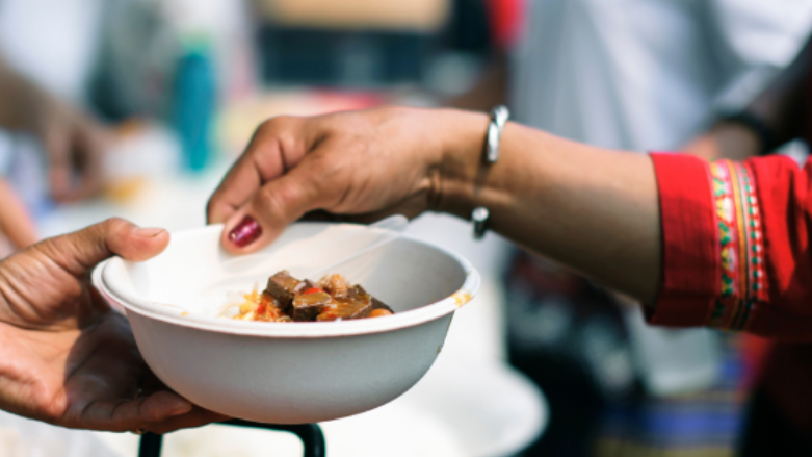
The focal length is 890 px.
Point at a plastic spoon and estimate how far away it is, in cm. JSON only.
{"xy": [380, 240], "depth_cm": 39.8}
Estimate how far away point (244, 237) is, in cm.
40.1
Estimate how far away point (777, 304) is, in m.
0.395
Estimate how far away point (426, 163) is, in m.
0.433
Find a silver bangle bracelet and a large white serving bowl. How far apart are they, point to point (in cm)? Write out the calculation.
Silver bangle bracelet: at (490, 159), depth ≈ 42.2 cm
Large white serving bowl: at (289, 350), depth ≈ 29.8 cm
Offset in the image plane ≈ 12.3 cm
Depth offset = 42.2 - 29.8 = 12.4 cm
Total distance = √(offset in the image plane² + depth offset²) = √(12.3² + 12.4²) = 17.5 cm
